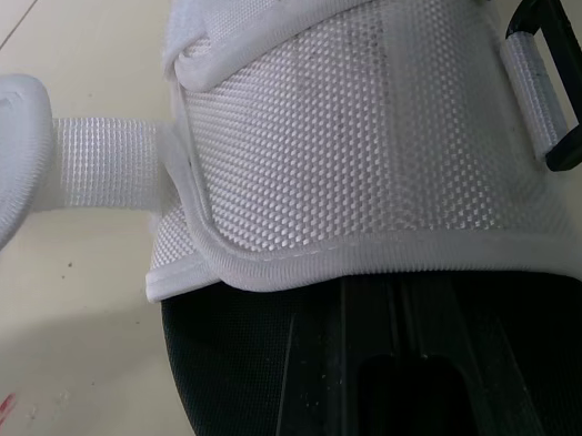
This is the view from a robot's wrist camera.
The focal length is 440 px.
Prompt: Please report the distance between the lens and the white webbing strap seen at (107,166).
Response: It's 9.8 centimeters away.

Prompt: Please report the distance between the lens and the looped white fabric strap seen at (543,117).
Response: It's 8.6 centimeters away.

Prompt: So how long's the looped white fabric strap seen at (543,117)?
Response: 2.5 centimeters or so.

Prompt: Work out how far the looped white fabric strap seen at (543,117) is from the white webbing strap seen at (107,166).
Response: Estimated: 9.4 centimeters.

